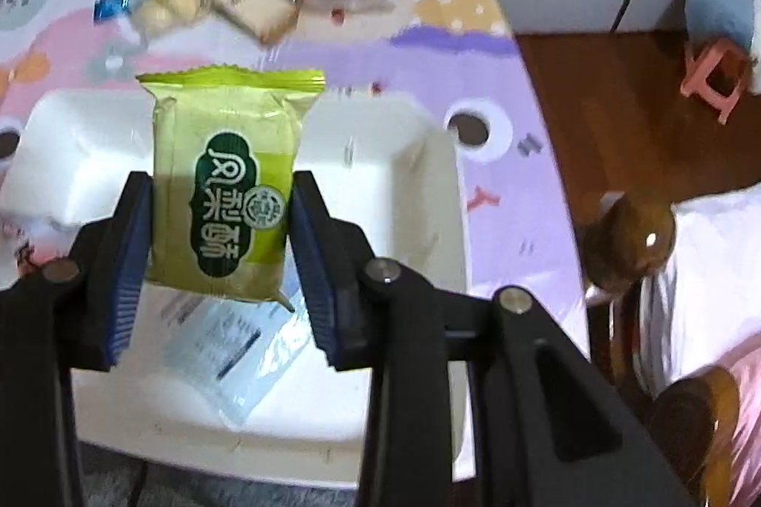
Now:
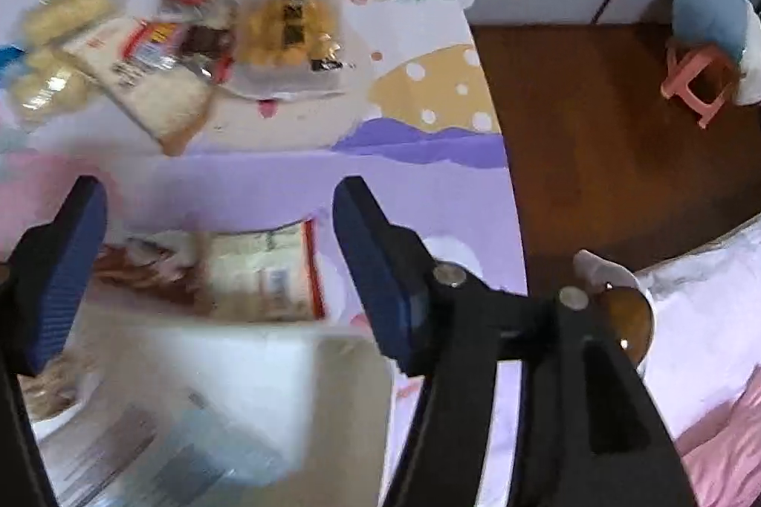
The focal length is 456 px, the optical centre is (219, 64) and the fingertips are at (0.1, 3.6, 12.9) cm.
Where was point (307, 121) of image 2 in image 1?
[367, 27]
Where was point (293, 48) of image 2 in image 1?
out of view
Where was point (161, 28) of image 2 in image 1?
out of view
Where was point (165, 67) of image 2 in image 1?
out of view
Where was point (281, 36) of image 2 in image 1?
out of view
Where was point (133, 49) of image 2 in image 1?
out of view
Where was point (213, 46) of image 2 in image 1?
out of view
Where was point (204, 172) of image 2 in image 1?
[296, 55]
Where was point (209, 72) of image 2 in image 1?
out of view
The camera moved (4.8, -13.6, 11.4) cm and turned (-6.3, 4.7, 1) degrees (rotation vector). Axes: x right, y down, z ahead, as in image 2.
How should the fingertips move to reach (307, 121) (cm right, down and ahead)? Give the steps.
In image 1: (367, 27)
Lens distortion: small
Without the rotation = (367, 27) rotated by (6.3, -4.7, -1) degrees = (327, -25)
Parallax in y = -25 − 121 = -146 px
Pixels from centre = -25 − 64 = -89 px
Depth = (focal length × move down − pixels from centre × move ahead) / parallax = (456 × (-13.6) − (-89) × 11.4) / (-146) = (-6201.6 − (-1014.6)) / (-146) = -5187 / (-146) = 35.5 cm
Right of the camera ≈ 7.0 cm
Down from the camera ≈ 4.5 cm
From the fingertips = (right, down, depth) − fingertips = (7.0, 4.5, 35.5) − (0.1, 3.6, 12.9) = (6.9, 0.9, 22.6) cm
Would the fingertips close on that exact spot? no
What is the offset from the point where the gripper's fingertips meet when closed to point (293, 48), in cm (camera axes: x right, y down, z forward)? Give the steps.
In image 1: out of view, so can't triangulate
Depth by eye ≈ 33.7 cm
Right of the camera = (x − centre x) × depth / focal length = (293 − 219) × 33.7 / 456 = 5.5 cm
Down from the camera = (y − centre y) × depth / focal length = (48 − 64) × 33.7 / 456 = -1.2 cm
From the fingertips = (right, down, depth) − fingertips = (5.5, -1.2, 33.7) − (0.1, 3.6, 12.9) = (5.4, -4.8, 20.8) cm
Would the fingertips close on that exact spot? no
